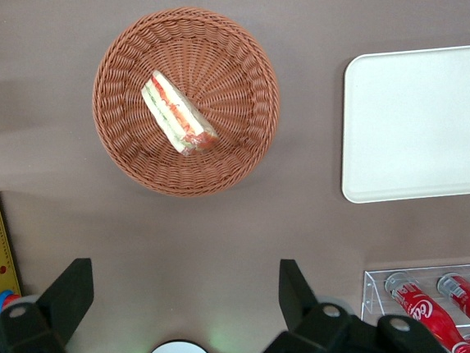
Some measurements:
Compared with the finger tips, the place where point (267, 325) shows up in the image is lower.
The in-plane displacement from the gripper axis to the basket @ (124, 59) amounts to 4.9 in to the left and 6.1 in up.
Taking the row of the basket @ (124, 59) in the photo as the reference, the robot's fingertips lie below it.
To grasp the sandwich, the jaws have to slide left.
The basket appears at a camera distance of 19.7 in.
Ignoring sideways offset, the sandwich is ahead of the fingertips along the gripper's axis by 12.2 in.
